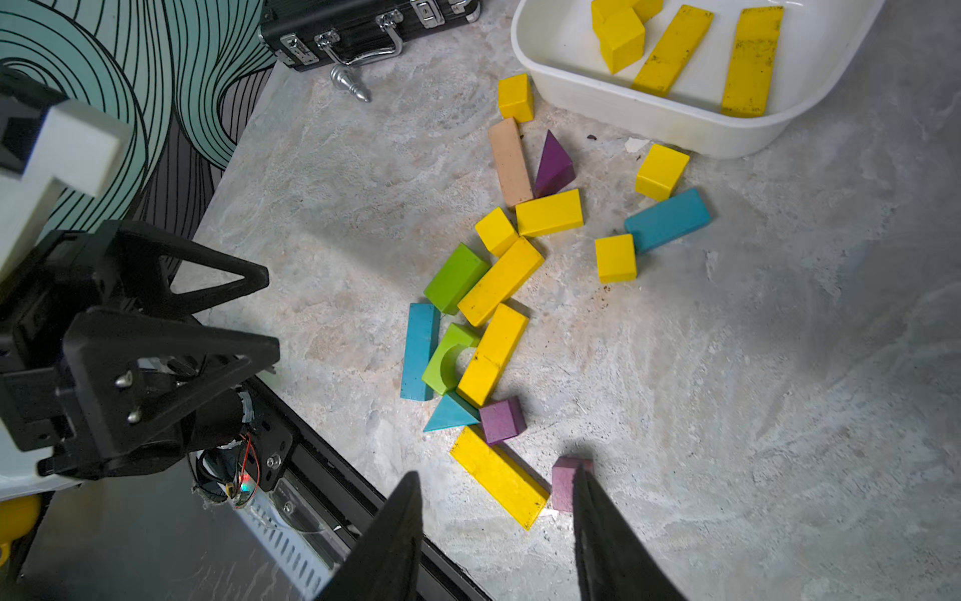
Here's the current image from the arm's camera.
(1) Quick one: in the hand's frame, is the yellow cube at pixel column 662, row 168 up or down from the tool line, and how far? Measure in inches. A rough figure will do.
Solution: The TCP, moving up or down in the gripper frame to center on the yellow cube at pixel column 662, row 168, needs to go 2 in up.
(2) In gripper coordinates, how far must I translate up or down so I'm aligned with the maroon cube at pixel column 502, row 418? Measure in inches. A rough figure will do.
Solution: The TCP, moving up or down in the gripper's frame to center on the maroon cube at pixel column 502, row 418, needs to go 5 in down.
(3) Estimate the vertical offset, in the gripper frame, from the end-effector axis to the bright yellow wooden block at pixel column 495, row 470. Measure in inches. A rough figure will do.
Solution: You'd move 7 in down.
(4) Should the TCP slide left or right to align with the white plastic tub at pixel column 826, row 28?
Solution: The answer is right.
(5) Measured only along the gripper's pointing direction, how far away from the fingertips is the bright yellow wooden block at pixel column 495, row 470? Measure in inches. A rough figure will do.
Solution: That'd be 5 in.
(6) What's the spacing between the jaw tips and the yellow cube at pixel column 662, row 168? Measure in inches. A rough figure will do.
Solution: 11 in.
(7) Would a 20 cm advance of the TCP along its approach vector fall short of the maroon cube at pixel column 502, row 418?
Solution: No
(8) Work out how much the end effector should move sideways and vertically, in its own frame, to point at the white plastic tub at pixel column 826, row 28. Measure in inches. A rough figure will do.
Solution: Move the gripper 10 in right and 6 in up.
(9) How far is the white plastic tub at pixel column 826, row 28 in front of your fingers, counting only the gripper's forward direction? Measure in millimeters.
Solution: About 267 mm, forward only.
